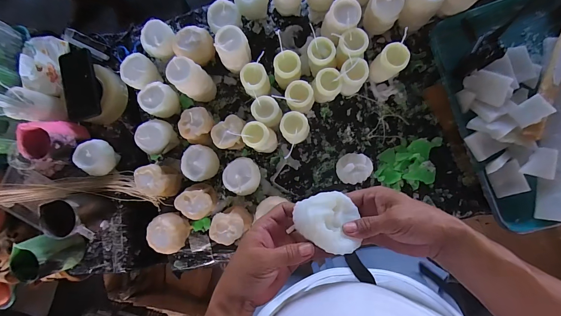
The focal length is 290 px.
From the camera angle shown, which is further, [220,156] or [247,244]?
[220,156]

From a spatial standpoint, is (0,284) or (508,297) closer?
(508,297)

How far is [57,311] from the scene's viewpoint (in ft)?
5.119

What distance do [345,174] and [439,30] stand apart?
371 mm

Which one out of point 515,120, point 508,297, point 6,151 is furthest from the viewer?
point 6,151

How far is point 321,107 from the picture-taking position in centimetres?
65.6

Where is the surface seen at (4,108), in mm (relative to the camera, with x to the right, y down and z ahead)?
(-588, -106, 615)

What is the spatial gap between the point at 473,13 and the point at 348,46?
30.2 centimetres

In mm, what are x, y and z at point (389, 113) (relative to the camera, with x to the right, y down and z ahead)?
(241, -98, 639)

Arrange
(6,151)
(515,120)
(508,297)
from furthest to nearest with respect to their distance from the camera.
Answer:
(6,151), (515,120), (508,297)

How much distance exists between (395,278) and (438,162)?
0.282 meters

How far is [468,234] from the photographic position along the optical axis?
0.338 m

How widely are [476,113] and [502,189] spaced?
0.160 m

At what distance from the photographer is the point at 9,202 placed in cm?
67.9

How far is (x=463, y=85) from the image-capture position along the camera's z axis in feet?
1.931

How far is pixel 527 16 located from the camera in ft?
1.980

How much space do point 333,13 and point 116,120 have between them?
541 mm

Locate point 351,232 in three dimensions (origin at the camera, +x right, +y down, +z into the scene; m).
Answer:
(0.088, 0.091, 0.356)

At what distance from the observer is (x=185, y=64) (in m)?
0.560

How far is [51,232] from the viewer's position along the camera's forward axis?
592mm

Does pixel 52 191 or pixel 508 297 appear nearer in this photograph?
pixel 508 297

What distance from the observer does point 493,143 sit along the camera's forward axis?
1.830 feet

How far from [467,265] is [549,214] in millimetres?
352
